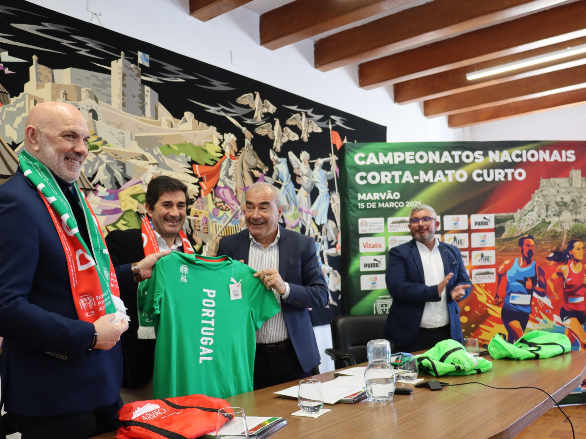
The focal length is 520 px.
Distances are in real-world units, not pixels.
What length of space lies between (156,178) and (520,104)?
19.6 ft

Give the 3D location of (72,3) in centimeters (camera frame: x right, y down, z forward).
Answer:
(-136, -134, 326)

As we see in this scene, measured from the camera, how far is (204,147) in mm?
4069

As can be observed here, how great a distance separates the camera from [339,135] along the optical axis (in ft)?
18.2

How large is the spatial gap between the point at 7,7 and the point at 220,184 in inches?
72.2

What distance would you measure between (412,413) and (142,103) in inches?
111

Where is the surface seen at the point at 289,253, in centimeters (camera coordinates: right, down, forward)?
(-2, 18, 275)

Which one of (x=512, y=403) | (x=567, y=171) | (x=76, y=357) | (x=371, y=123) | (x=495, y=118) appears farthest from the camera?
(x=495, y=118)

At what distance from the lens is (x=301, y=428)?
1.56 metres

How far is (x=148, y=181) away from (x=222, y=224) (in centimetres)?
75

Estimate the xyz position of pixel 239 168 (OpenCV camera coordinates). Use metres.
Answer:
(-0.45, -0.43, 4.37)

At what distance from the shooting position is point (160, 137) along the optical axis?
3.75m

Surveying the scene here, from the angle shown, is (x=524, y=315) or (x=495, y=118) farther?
(x=495, y=118)

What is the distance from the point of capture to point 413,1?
3991 mm

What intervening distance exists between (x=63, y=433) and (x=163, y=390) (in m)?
0.65

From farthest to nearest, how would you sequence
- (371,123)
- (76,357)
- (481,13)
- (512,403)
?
(371,123) > (481,13) > (512,403) > (76,357)

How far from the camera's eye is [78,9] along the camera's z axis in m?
3.29

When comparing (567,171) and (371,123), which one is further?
(371,123)

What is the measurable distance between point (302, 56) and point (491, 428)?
436 cm

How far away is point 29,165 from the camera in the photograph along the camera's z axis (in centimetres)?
166

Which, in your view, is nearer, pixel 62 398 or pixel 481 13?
pixel 62 398

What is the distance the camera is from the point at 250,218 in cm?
273

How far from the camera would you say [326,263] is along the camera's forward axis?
5202 millimetres
